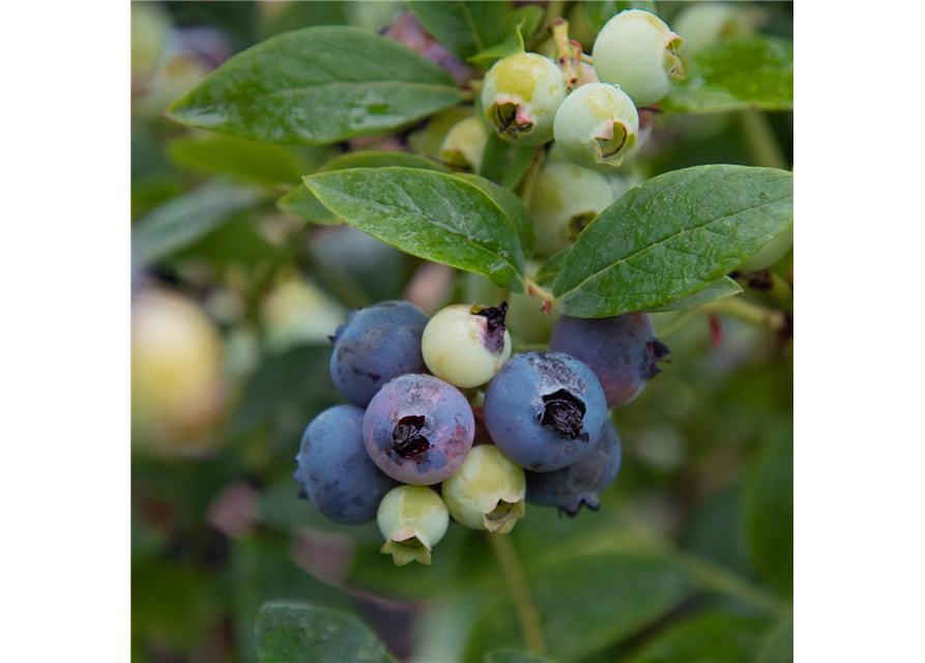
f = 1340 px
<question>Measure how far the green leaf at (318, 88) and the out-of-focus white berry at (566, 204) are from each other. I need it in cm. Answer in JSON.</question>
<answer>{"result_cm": 4.1}</answer>
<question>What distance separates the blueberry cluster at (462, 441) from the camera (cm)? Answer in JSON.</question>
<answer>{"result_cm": 16.9}</answer>
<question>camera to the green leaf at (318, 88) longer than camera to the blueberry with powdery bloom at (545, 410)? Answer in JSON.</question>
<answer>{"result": true}</answer>
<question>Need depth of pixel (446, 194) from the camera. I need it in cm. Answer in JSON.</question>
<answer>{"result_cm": 17.2}</answer>
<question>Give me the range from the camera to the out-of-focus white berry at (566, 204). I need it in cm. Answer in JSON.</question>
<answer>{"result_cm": 19.1}</answer>
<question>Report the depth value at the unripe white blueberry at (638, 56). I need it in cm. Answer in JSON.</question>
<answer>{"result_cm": 17.6}</answer>
